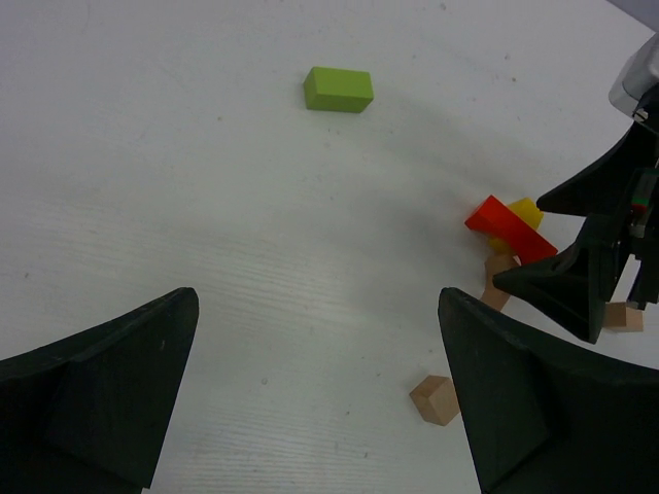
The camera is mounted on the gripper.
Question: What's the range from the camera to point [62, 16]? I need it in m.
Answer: 0.260

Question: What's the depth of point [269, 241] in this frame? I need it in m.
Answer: 0.281

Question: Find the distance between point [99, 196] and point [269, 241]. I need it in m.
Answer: 0.109

